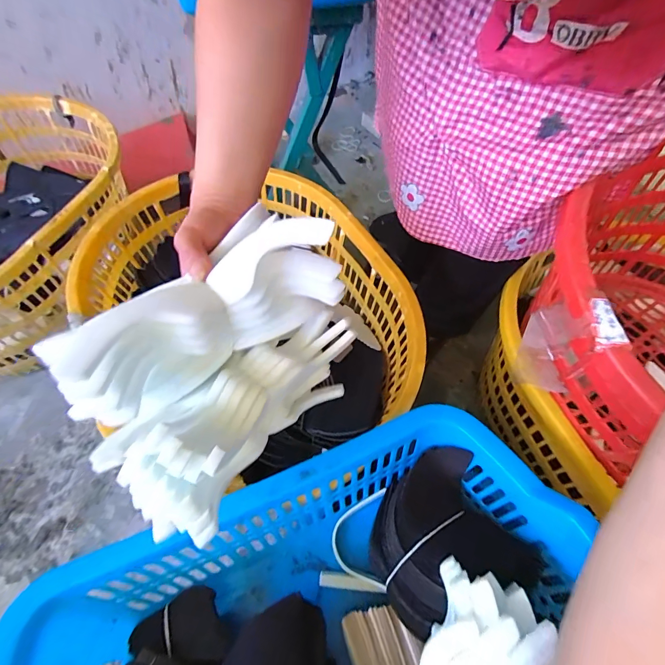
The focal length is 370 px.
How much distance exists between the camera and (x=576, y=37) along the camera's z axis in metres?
0.311

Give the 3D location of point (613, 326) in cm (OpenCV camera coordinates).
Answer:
(24.0, -0.5, 31.4)

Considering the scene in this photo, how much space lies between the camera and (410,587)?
0.376 metres

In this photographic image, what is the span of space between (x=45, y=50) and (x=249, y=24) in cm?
102.4

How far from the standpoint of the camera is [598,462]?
45.0 cm

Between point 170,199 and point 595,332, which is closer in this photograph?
point 595,332

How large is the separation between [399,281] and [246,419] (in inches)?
14.17

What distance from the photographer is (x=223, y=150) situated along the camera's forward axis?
343mm

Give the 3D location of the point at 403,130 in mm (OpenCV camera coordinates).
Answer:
(89, -253, 460)

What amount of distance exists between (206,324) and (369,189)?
993mm

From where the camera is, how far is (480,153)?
399 millimetres

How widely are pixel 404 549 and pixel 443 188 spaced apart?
430 millimetres

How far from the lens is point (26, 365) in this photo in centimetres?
75.8

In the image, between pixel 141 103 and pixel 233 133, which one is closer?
pixel 233 133

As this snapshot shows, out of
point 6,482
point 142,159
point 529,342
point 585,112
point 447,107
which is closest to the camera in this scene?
point 585,112

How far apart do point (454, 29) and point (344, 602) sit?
0.657m

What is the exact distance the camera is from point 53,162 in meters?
0.917

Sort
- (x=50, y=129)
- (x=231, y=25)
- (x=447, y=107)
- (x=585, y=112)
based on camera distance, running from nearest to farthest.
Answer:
(x=231, y=25) < (x=585, y=112) < (x=447, y=107) < (x=50, y=129)

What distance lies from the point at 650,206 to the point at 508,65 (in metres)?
0.347

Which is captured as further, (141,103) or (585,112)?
(141,103)

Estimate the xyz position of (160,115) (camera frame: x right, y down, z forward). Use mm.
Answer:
(-546, -687, 1162)

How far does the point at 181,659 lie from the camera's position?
394mm

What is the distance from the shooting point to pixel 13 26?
87.5 centimetres
